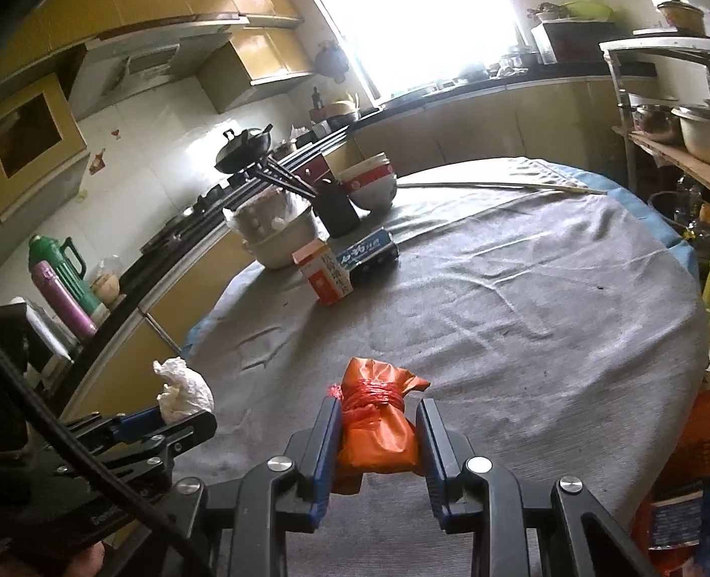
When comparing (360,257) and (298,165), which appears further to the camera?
(298,165)

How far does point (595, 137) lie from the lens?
1.026 meters

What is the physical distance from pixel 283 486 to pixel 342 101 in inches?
83.65

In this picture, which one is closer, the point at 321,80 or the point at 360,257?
the point at 360,257

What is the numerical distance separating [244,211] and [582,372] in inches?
24.71

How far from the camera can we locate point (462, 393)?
232 millimetres

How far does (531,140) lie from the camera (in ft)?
3.980

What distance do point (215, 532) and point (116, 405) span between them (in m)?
0.696

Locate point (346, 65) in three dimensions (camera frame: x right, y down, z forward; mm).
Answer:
(-89, -1554, 1748)

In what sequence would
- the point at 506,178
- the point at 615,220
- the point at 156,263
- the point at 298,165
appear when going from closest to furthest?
the point at 615,220 → the point at 506,178 → the point at 156,263 → the point at 298,165

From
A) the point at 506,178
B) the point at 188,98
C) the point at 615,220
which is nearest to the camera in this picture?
the point at 615,220

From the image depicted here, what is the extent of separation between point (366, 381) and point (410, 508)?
0.121m

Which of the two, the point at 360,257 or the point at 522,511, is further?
the point at 360,257

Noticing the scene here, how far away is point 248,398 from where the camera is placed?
359 mm

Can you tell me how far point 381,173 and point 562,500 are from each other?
0.619 meters

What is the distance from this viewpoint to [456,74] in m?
1.274

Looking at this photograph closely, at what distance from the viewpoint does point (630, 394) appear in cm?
14.7

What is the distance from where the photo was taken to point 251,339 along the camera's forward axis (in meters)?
0.472

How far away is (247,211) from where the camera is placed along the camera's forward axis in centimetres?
60.5

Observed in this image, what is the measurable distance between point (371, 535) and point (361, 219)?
596 mm

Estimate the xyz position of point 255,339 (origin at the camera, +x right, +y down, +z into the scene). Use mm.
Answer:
(-156, 77, 465)

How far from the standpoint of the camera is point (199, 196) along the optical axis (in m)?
0.982

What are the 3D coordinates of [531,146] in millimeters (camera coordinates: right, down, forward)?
(839, -727, 1232)
